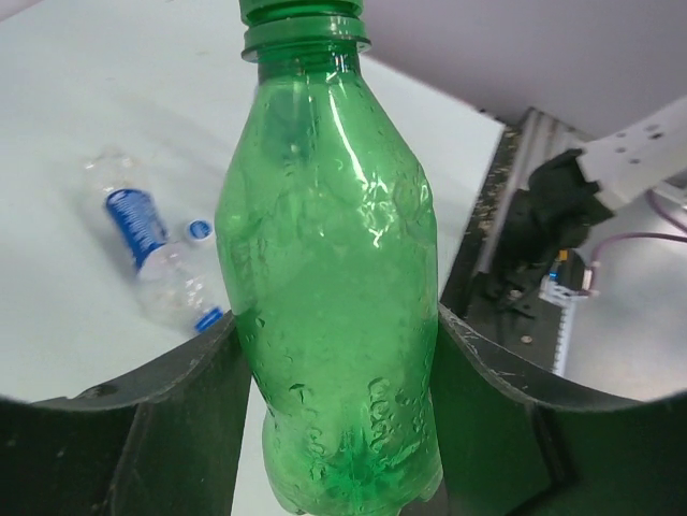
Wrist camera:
<question>Measured horizontally, which is nearer the left border of the photo: the small white cap located at (199, 231) or the green bottle located at (325, 220)?</question>
<answer>The small white cap.</answer>
<question>In a frame centered on the green bottle located at (325, 220) with image x pointing right, is the x coordinate of the small white cap located at (199, 231) negative or positive?</question>
<answer>Negative.</answer>
